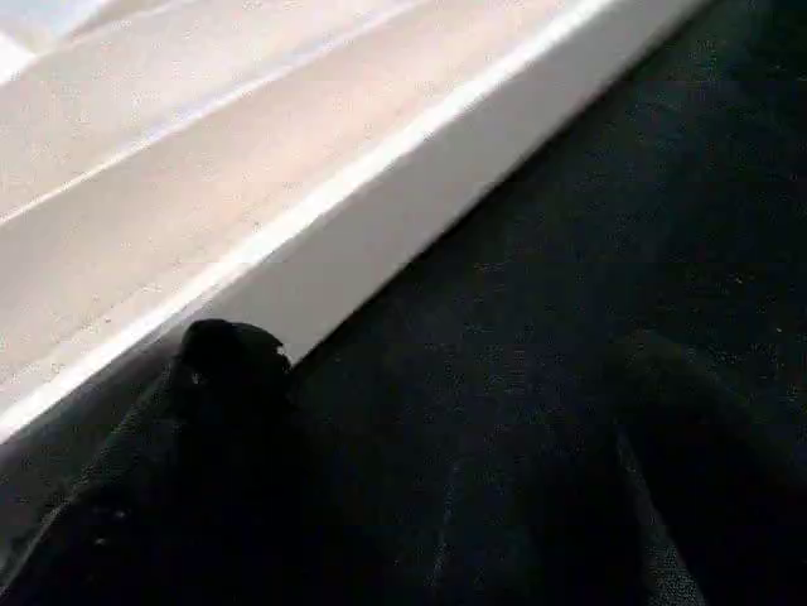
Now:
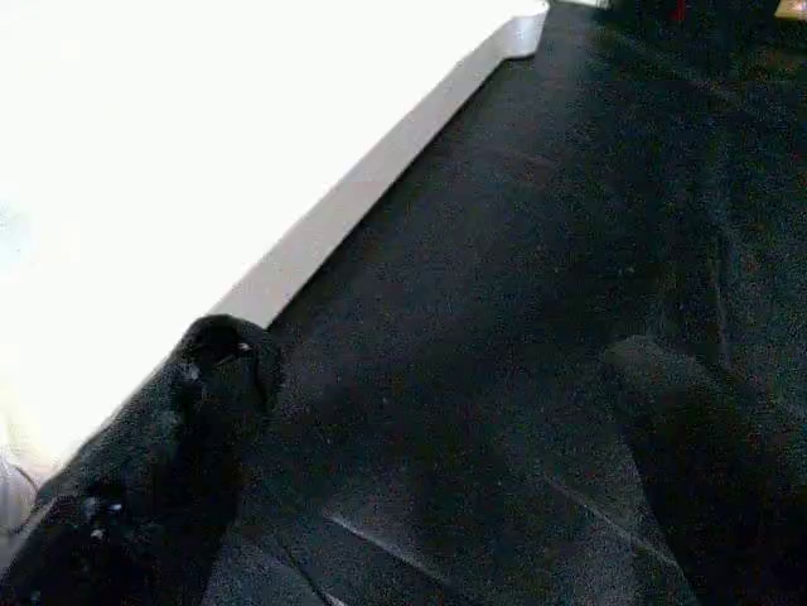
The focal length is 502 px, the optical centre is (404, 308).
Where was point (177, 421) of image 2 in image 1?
on the gripper
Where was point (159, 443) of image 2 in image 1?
on the gripper
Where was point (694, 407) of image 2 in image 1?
on the gripper
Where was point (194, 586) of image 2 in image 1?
on the gripper
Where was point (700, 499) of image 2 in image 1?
on the gripper
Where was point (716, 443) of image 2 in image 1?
on the gripper
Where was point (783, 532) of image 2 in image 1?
on the gripper
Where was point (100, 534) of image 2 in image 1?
on the gripper
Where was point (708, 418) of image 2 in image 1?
on the gripper
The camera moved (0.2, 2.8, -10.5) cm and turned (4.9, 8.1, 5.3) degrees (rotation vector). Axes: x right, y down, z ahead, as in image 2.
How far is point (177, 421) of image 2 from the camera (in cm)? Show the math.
In image 1: it moves with the camera, so can't triangulate
Estimated depth ≈ 6.6 cm
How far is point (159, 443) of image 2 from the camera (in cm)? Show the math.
In image 1: it moves with the camera, so can't triangulate
Estimated depth ≈ 6.3 cm
